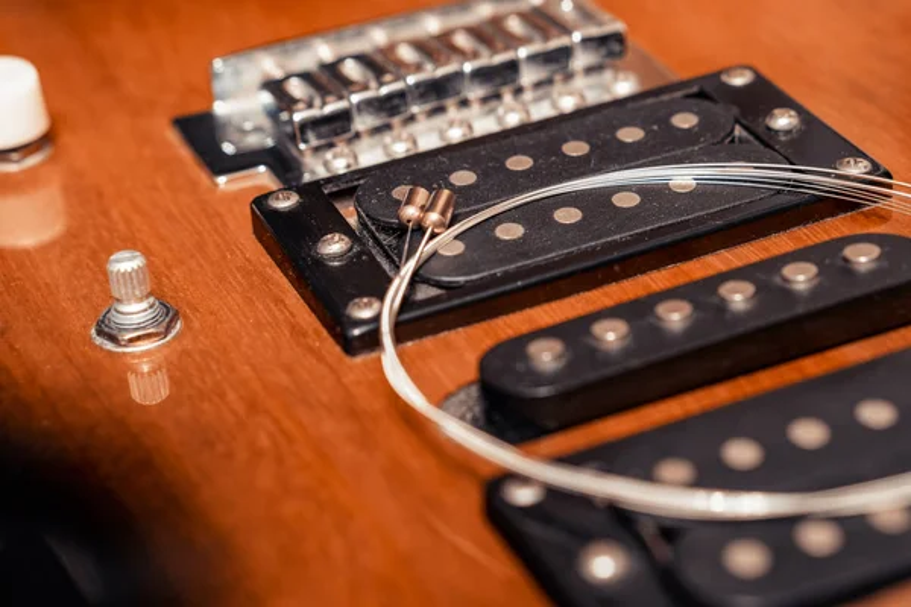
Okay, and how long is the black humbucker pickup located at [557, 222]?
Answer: About 86 millimeters.
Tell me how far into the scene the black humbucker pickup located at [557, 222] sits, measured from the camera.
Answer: About 304 millimeters.
